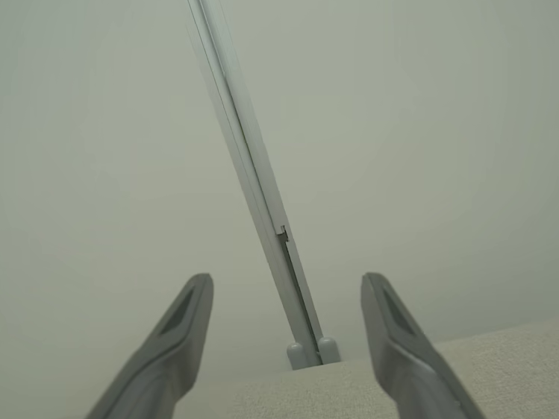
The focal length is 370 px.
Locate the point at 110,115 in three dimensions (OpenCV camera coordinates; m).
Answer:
(-0.329, -0.181, 0.742)

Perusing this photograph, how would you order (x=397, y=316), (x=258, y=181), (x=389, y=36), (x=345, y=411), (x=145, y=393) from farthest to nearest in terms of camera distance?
1. (x=258, y=181)
2. (x=389, y=36)
3. (x=345, y=411)
4. (x=397, y=316)
5. (x=145, y=393)

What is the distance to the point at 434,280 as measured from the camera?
27.76 inches

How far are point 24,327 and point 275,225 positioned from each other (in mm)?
683

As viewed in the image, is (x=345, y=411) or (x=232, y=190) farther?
(x=232, y=190)

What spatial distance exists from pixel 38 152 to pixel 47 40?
21.6 centimetres

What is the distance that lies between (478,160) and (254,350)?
0.588m

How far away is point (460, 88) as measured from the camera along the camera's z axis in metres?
0.639

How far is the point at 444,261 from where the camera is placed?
69.4 cm

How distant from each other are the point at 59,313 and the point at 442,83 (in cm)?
94.2

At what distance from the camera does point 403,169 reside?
678mm

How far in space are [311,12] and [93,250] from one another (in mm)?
640

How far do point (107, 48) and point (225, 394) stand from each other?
64.6 cm

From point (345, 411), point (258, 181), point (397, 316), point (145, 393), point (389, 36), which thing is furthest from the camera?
point (258, 181)

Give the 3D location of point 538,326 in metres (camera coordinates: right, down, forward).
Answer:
(0.305, 0.137, 0.415)

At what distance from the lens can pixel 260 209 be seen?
2.427ft

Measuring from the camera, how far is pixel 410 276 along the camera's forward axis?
71.2cm

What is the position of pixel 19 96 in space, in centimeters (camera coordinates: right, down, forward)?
(-52.1, -22.6, 75.9)

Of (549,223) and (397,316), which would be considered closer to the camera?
(397,316)

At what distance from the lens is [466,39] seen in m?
0.625

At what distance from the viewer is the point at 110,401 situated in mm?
63

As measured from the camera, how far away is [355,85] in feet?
2.186

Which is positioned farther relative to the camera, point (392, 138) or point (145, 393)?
point (392, 138)
